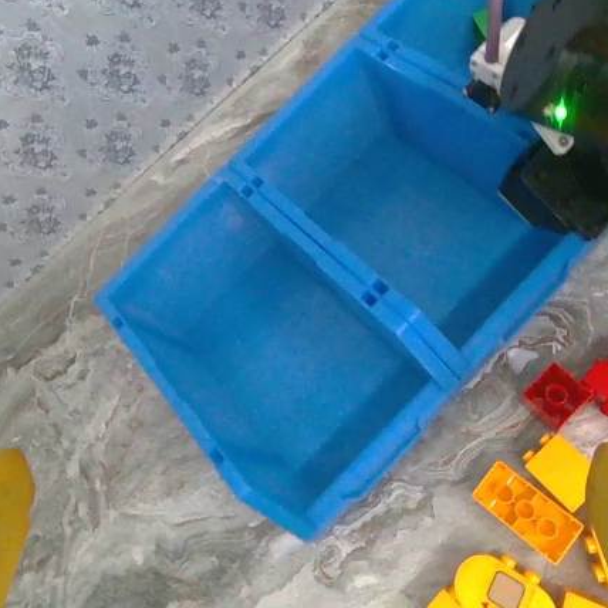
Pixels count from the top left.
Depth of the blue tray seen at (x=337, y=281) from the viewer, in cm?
38.0 cm

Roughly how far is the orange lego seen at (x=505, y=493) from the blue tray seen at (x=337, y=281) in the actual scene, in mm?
185 mm

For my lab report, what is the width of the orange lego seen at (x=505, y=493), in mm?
31 mm

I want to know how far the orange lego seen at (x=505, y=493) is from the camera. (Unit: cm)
38.0 cm

